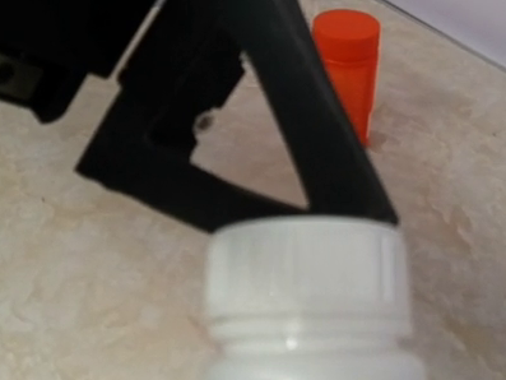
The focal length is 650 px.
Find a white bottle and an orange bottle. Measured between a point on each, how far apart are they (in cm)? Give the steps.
White bottle: pixel (307, 292), depth ≈ 8.0 cm
Orange bottle: pixel (348, 35), depth ≈ 47.4 cm
Offset in the image plane ≈ 8.0 cm
Depth offset = 47.4 − 8.0 = 39.4 cm
Straight-line distance = √(offset in the image plane² + depth offset²) = √(8.0² + 39.4²) = 40.2 cm
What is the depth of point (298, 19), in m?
0.135
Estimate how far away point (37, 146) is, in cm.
52.2
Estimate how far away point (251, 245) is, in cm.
8.5
